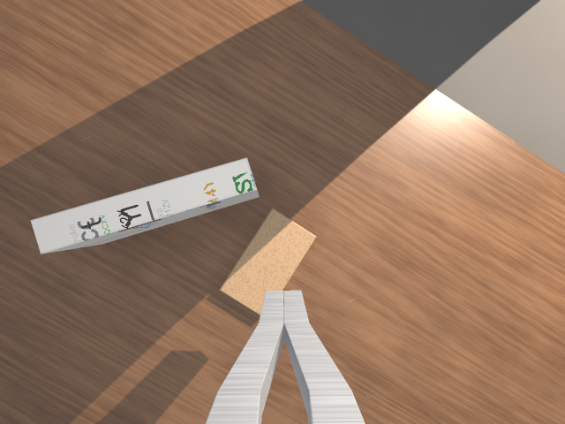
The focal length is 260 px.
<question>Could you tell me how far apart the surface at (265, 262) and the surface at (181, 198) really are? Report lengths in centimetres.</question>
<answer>roughly 7cm</answer>
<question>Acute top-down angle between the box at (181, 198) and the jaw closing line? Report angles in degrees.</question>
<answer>roughly 16°</answer>
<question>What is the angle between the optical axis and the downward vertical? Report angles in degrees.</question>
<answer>roughly 4°</answer>
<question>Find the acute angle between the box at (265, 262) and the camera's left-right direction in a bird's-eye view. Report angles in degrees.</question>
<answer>roughly 57°</answer>
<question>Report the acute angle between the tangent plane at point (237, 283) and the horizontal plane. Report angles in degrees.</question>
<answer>roughly 0°</answer>
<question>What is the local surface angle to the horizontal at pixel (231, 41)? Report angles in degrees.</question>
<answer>roughly 0°</answer>
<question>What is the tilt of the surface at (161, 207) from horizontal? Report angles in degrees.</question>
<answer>roughly 0°</answer>
